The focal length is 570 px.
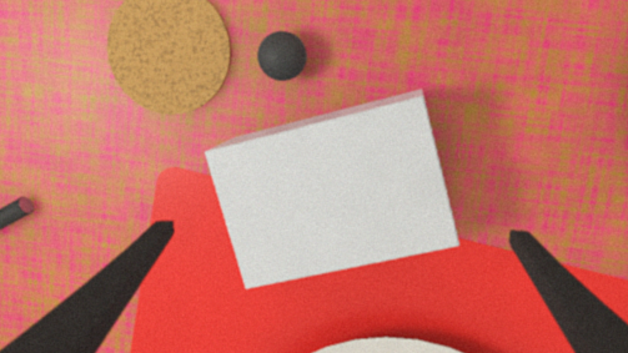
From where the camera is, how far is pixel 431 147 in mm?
319

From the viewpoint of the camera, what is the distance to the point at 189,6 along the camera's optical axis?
0.38 metres

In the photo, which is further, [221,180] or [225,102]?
[225,102]

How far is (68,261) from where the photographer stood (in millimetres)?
445

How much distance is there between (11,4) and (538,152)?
0.38 meters

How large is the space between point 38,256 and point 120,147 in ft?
0.37

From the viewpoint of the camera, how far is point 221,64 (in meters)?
0.39

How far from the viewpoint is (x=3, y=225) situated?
0.43 m

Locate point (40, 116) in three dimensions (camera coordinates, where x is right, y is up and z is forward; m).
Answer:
(-0.200, 0.044, 0.423)

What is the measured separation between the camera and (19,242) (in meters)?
0.45

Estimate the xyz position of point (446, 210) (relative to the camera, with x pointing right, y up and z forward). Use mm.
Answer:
(75, -19, 325)

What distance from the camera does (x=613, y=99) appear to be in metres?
0.35

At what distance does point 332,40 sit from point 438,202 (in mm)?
130

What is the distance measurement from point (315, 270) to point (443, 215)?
0.08 metres

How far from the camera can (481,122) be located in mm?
370
